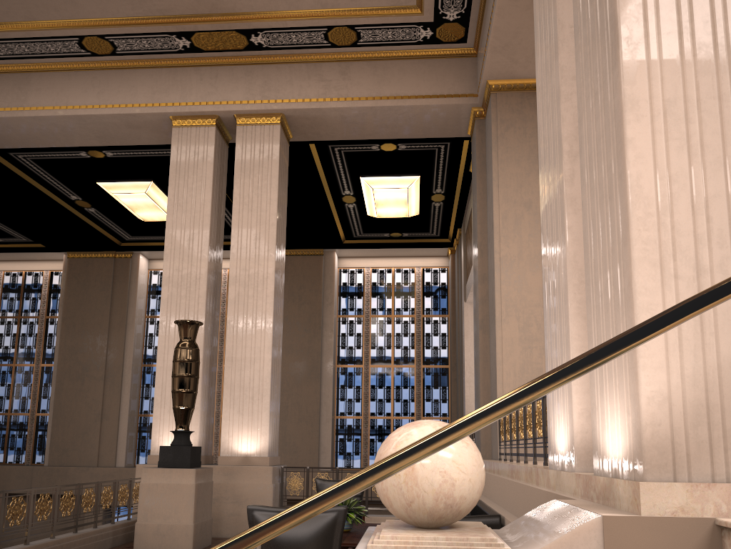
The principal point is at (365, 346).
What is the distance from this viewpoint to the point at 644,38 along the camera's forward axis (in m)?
2.71

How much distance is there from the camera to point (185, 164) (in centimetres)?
982

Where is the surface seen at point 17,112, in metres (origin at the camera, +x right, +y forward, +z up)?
(-5.53, 10.00, 3.72)

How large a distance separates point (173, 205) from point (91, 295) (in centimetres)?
827

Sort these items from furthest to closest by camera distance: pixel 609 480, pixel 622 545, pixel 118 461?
pixel 118 461, pixel 609 480, pixel 622 545

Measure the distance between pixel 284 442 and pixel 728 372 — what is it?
13.9 m

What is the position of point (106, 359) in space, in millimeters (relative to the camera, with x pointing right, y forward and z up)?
(-6781, 16434, -324)

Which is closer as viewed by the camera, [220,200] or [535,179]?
[535,179]

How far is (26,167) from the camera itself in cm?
1218

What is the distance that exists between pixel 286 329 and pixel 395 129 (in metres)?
7.16

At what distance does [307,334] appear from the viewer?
1610 centimetres

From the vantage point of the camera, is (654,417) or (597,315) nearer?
(654,417)

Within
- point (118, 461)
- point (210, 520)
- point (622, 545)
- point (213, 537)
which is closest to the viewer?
point (622, 545)

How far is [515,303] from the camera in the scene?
834 centimetres

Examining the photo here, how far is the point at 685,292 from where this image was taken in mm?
2513

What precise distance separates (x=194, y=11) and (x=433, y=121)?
3.85m

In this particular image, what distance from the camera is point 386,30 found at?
9.16m

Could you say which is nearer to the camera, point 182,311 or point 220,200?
point 182,311

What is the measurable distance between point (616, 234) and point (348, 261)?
14431 mm

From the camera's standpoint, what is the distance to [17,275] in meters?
17.7

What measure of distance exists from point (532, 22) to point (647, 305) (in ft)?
21.1

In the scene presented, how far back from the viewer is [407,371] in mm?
16419

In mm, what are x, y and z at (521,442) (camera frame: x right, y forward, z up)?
(1994, 8041, -1226)
